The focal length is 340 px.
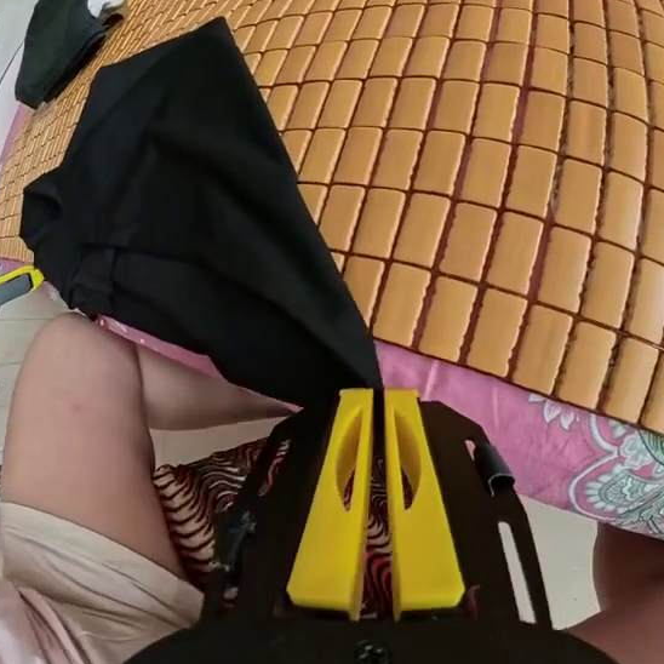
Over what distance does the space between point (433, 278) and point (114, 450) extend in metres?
0.26

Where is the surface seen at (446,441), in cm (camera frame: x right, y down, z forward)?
(3.1, 2.9, 8.5)

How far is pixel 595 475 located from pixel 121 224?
12.95 inches

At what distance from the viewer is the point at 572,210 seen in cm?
11.5

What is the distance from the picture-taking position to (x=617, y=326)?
0.348 ft

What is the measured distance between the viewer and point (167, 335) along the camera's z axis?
0.22 metres

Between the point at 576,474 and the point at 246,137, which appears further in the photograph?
the point at 246,137

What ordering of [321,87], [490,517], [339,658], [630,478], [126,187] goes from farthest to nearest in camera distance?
[126,187]
[321,87]
[630,478]
[490,517]
[339,658]

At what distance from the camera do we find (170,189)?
20.4 centimetres

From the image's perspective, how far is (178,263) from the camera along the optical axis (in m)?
0.21

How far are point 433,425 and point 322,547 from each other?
0.156 ft

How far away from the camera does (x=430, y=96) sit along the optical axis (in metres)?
0.14

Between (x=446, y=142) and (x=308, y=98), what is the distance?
3.32 inches

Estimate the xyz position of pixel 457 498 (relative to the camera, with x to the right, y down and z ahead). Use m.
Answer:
(0.028, 0.038, 0.068)

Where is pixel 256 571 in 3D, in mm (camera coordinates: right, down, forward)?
(-17, 46, 56)

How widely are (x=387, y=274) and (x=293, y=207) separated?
58mm

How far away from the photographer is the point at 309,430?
9.5 centimetres

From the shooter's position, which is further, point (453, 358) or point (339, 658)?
point (453, 358)

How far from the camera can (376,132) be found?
6.04 inches

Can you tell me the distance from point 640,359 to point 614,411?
0.03 m

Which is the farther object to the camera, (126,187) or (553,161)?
(126,187)

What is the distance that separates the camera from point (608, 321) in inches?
4.25

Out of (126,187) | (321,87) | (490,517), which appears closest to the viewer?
(490,517)
